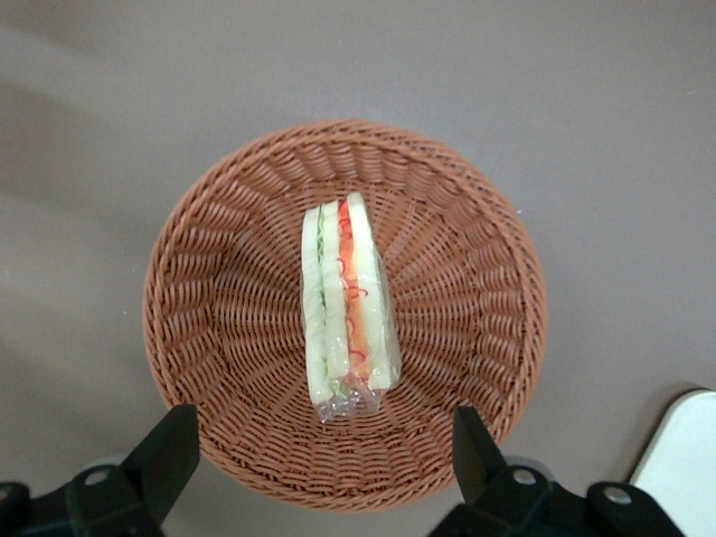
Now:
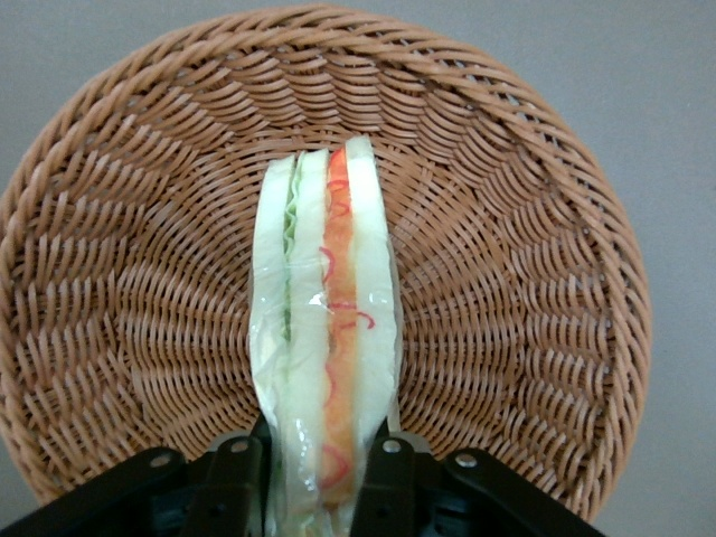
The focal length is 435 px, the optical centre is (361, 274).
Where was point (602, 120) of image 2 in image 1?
[521, 168]
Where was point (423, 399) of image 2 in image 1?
[415, 351]
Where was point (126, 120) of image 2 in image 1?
[233, 184]
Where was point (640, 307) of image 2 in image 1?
[538, 283]
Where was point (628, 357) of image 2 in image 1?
[532, 313]
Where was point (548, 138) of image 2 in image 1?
[480, 188]
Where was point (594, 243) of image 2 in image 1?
[509, 247]
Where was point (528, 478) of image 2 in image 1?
[483, 396]
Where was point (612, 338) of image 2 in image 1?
[523, 303]
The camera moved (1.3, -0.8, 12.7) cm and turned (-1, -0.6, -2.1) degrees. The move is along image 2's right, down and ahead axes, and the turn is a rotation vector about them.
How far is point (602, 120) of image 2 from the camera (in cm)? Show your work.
Match in image 1: (521, 168)
Lens distortion: small
With the camera's turn undone = (521, 168) rotated by (1, 0.6, 2.1) degrees = (531, 166)
Parallax in x = 531 - 602 = -71 px
Pixels from centre = 531 - 361 = 170 px
Depth = (focal length * move right - pixels from centre * move ahead) / parallax = (435 * 1.3 - 170 * 12.7) / (-71) = (565.5 - 2159) / (-71) = -1593.5 / (-71) = 22.4 cm
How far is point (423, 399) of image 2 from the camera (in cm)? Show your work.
Match in image 1: (415, 351)
Lens distortion: small
With the camera's turn undone = (415, 351) rotated by (1, 0.6, 2.1) degrees = (417, 345)
Parallax in y = 345 - 399 = -54 px
Pixels from centre = 345 - 274 = 71 px
Depth = (focal length * move down - pixels from centre * move ahead) / parallax = (435 * (-0.8) - 71 * 12.7) / (-54) = (-348 - 901.7) / (-54) = -1249.7 / (-54) = 23.1 cm
